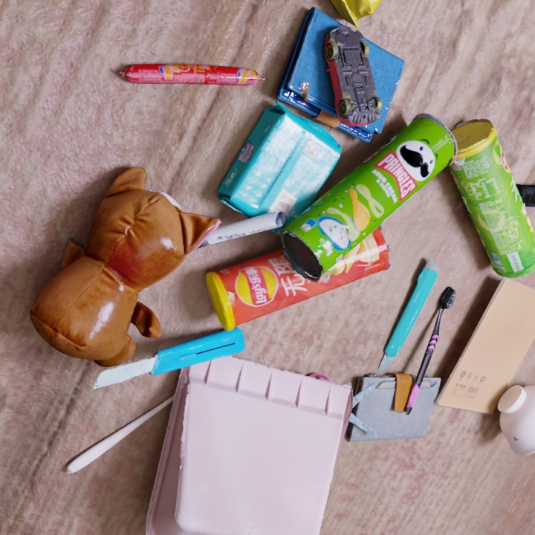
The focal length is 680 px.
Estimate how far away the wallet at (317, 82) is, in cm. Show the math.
Endpoints: (292, 51), (391, 101)
Real span: about 12.4 cm
Apparent span = sqrt((391 - 292)^2 + (101 - 51)^2) = 111 px
Distance from the camera = focal length * real span / apparent span = 680 * 12.4 / 111 = 76.0 cm
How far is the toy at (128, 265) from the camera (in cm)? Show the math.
Endpoints: (168, 196), (74, 357)
Real span: about 19.2 cm
Apparent span = sqrt((168 - 74)^2 + (357 - 196)^2) = 186 px
Distance from the camera = focal length * real span / apparent span = 680 * 19.2 / 186 = 70.2 cm
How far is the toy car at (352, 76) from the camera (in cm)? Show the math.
Endpoints: (339, 26), (364, 125)
Real span: about 10.9 cm
Apparent span = sqrt((364 - 339)^2 + (125 - 26)^2) = 102 px
Distance from the camera = focal length * real span / apparent span = 680 * 10.9 / 102 = 72.7 cm
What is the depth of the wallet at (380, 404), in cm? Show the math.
Endpoints: (352, 406), (433, 406)
Real span: about 11.5 cm
Apparent span = 433 - 352 = 81 px
Distance from the camera = focal length * real span / apparent span = 680 * 11.5 / 81 = 96.5 cm
